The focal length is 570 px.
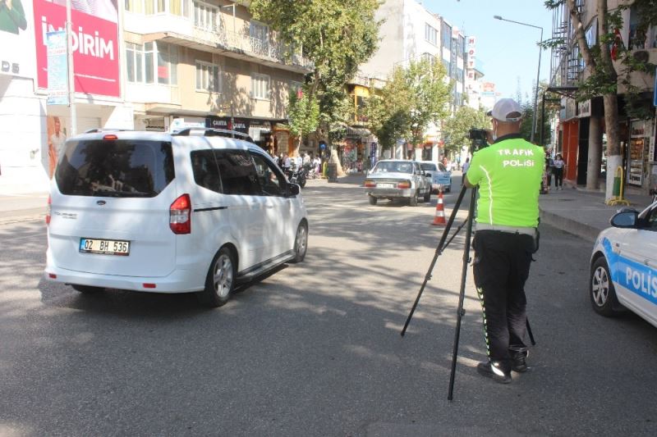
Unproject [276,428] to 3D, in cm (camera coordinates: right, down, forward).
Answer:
(-32, 130, 350)

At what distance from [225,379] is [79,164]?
2977 mm

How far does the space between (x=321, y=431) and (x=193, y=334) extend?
2.21 m

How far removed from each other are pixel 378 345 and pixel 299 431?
5.64 ft

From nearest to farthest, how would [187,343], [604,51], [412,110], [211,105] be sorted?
[187,343], [604,51], [211,105], [412,110]

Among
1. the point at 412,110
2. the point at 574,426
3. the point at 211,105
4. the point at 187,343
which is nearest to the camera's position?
the point at 574,426

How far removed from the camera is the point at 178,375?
433 centimetres

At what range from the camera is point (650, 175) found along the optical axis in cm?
2194

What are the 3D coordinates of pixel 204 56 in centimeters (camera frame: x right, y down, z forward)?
(-688, -906, 3164)

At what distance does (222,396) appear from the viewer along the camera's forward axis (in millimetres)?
3953

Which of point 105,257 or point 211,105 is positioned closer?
point 105,257

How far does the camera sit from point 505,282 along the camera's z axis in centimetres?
416

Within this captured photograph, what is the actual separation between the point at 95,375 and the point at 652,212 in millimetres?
5065

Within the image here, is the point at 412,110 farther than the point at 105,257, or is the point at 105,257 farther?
the point at 412,110

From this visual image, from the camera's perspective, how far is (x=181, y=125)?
27.5 feet

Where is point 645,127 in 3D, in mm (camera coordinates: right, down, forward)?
(13207, -3803, 23703)

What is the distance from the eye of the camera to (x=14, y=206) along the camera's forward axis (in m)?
17.0

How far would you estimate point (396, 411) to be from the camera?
3.76 metres

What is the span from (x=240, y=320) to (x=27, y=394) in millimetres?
2197

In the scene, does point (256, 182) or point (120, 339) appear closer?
point (120, 339)

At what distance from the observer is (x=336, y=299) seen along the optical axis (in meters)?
6.68

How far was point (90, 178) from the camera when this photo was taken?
5.79m

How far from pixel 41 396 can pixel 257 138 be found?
32.5 metres
